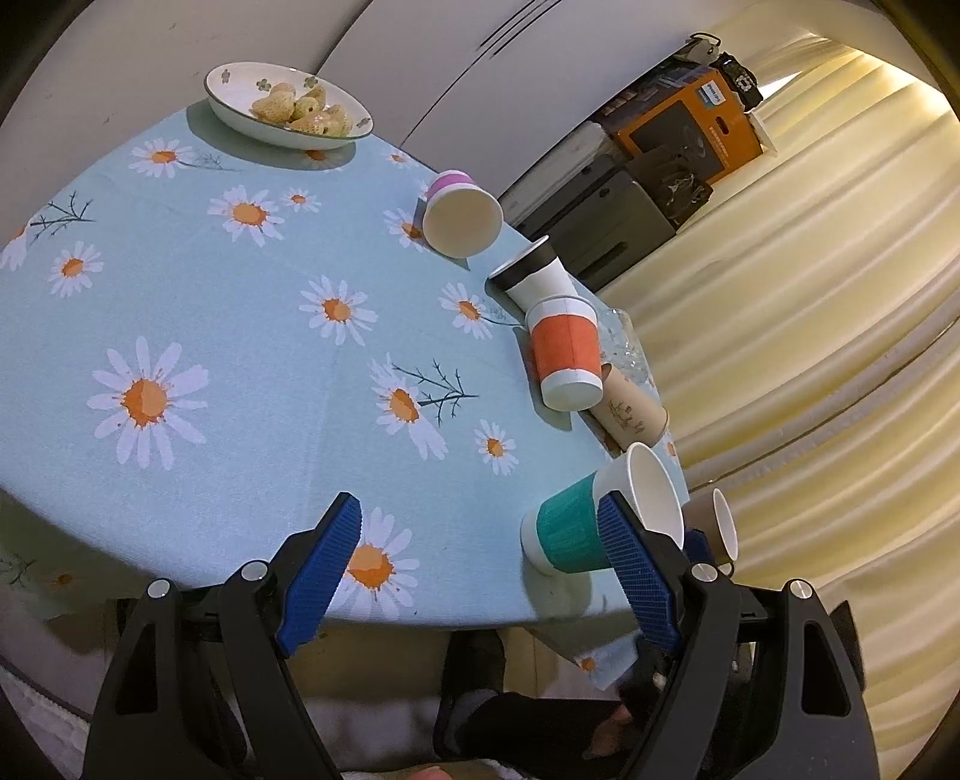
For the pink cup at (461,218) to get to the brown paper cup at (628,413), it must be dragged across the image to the right.
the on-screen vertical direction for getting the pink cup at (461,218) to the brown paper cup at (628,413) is down
